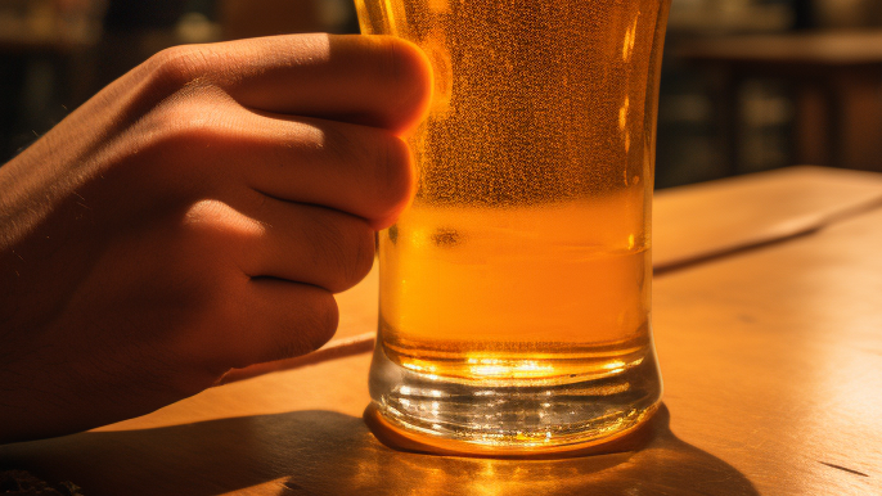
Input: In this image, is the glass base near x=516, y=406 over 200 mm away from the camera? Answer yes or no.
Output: Yes.
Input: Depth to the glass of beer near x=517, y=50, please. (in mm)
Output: 356 mm.
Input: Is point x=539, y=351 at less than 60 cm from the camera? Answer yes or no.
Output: Yes.
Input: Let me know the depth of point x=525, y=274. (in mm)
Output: 356 mm.
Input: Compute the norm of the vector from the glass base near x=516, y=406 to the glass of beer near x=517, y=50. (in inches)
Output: 2.9 in.
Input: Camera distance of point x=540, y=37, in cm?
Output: 35.6 cm.
